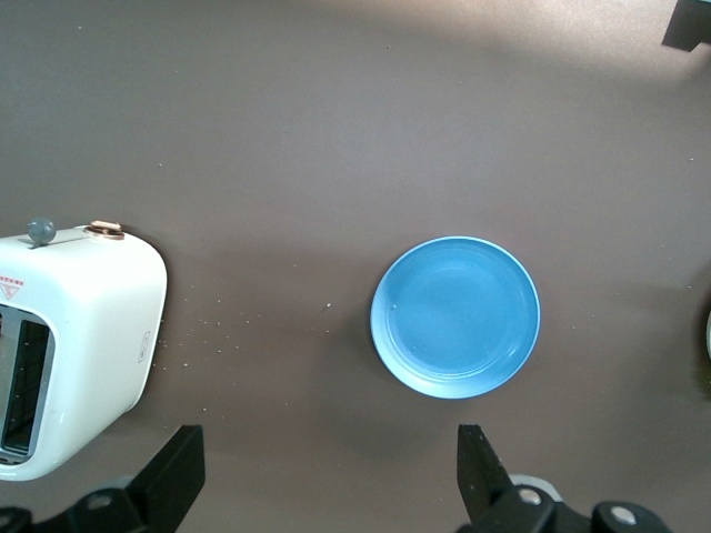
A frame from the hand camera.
Input: Is the blue plate at (456, 313) over 300 mm across?
Output: no
Input: In the wrist camera image, does the white toaster need to be moved right or left to be at the blue plate at (456, 313)?
Output: right
